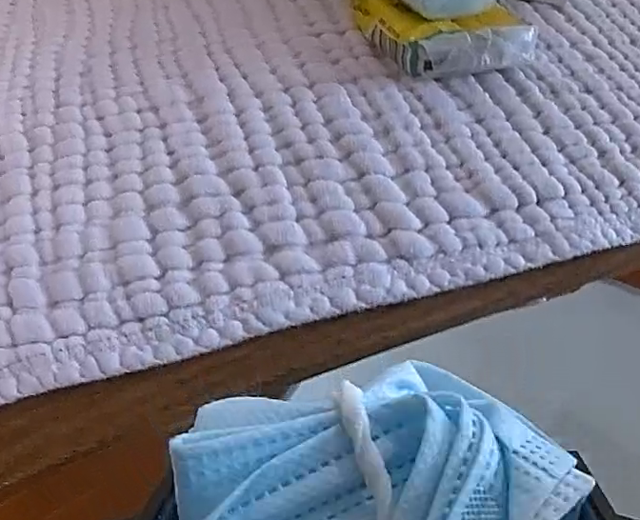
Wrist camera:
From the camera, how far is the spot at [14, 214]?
approximately 17.7 cm
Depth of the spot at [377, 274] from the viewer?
approximately 16.2 cm
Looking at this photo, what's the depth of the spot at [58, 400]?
approximately 14.3 cm
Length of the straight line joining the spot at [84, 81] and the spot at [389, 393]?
approximately 19.0 cm
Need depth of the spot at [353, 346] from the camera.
approximately 15.4 cm
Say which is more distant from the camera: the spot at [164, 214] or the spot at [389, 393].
the spot at [164, 214]
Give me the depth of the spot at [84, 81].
approximately 22.0 cm
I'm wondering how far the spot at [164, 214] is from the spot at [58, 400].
approximately 6.3 cm
